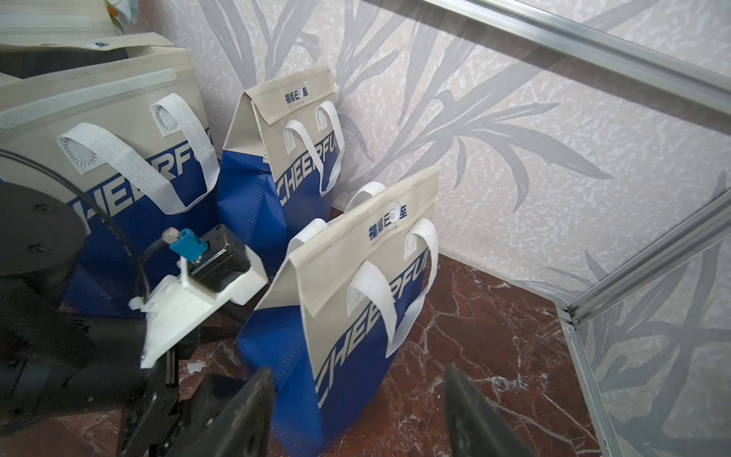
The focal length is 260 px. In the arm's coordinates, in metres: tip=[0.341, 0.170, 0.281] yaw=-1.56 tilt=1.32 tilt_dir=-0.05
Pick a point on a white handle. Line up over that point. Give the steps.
White handle: at (326, 108)
Where the gripper would land: below the picture
Error right in the picture ≈ -0.042 m
Error up in the picture ≈ 0.353 m
Picture right, in the arm's axes = (cos(yaw), sin(yaw)) = (cos(-1.56), sin(-1.56)) = (0.011, -1.000)
Picture up, in the arm's axes = (-sin(yaw), cos(yaw)) = (1.000, 0.011)
Move = error right · picture right + error up · picture up = -0.042 · (0.011, -1.000) + 0.353 · (1.000, 0.011) = (0.353, 0.046) m
Goal = tip + move = (0.341, 0.170) + (0.353, 0.046) = (0.694, 0.216) m
Distance to move = √(0.353² + 0.046²) = 0.356 m
Already lined up (within 0.02 m)? 0.356 ≥ 0.02, so no
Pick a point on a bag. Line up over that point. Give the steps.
Bag: at (280, 165)
Where the gripper would land: below the picture
Error right in the picture ≈ -0.081 m
Error up in the picture ≈ 0.239 m
Picture right, in the arm's axes = (cos(yaw), sin(yaw)) = (cos(-1.56), sin(-1.56)) = (0.011, -1.000)
Picture up, in the arm's axes = (-sin(yaw), cos(yaw)) = (1.000, 0.011)
Move = error right · picture right + error up · picture up = -0.081 · (0.011, -1.000) + 0.239 · (1.000, 0.011) = (0.238, 0.084) m
Goal = tip + move = (0.341, 0.170) + (0.238, 0.084) = (0.579, 0.254) m
Distance to move = √(0.238² + 0.084²) = 0.252 m
Already lined up (within 0.02 m)? 0.252 ≥ 0.02, so no
